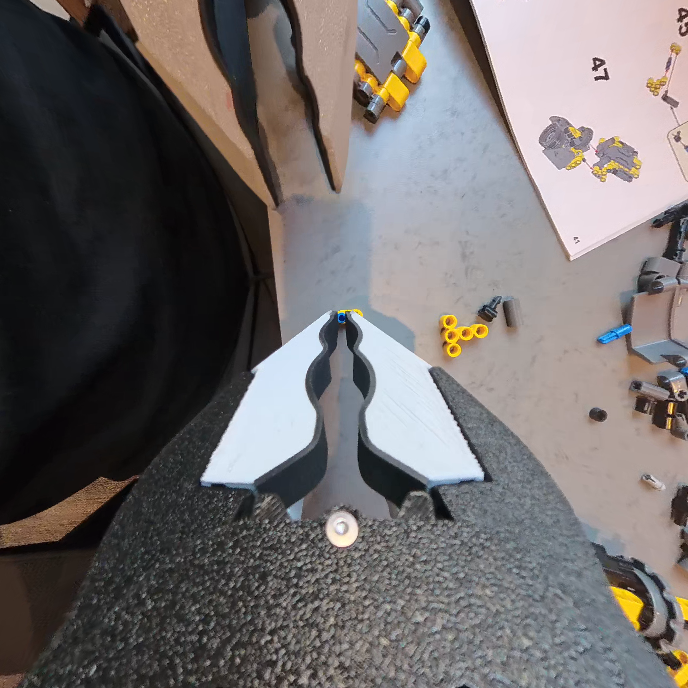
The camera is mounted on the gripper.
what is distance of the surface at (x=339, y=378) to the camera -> 171 mm
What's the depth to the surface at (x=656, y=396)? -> 162 mm
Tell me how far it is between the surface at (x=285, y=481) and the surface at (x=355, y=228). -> 138 mm
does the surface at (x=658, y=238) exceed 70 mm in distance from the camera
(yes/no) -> yes
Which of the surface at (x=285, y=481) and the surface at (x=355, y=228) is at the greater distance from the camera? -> the surface at (x=355, y=228)
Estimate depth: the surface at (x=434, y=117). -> 156 mm
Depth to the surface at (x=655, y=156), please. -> 155 mm
